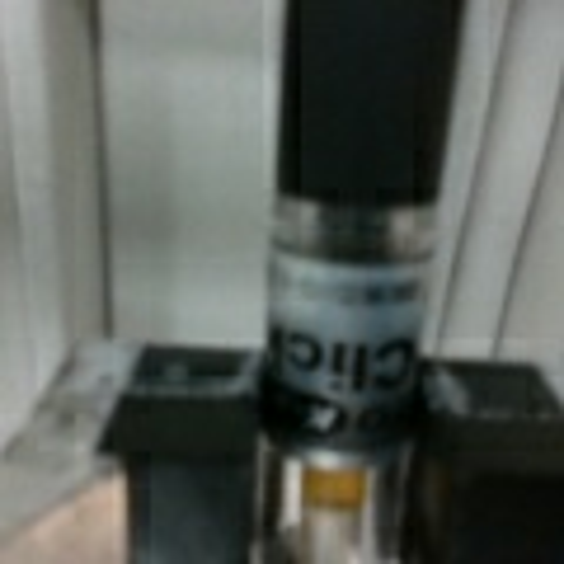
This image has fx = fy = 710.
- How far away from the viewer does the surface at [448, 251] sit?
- 99 millimetres
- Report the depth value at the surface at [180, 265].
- 124 millimetres
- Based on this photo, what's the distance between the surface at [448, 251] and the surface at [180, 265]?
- 49 millimetres
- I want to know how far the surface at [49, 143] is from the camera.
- 100 millimetres
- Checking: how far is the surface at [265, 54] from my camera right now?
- 107 millimetres
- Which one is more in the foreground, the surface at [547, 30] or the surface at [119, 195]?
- The surface at [547, 30]
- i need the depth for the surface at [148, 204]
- 120 millimetres
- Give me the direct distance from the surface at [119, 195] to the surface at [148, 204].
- 5 millimetres
